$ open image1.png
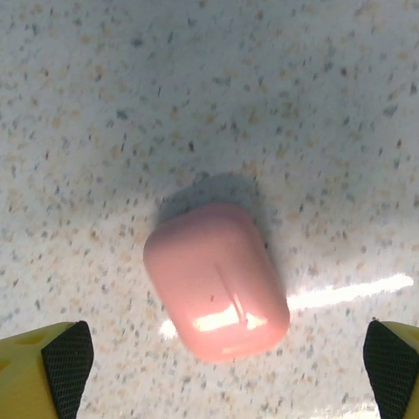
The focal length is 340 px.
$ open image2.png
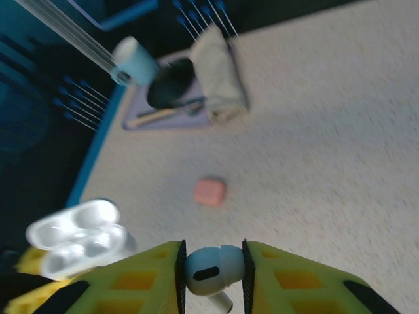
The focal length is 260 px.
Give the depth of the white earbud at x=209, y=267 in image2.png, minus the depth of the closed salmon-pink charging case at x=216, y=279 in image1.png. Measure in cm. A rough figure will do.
-4 centimeters
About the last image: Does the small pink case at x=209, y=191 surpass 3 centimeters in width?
Yes
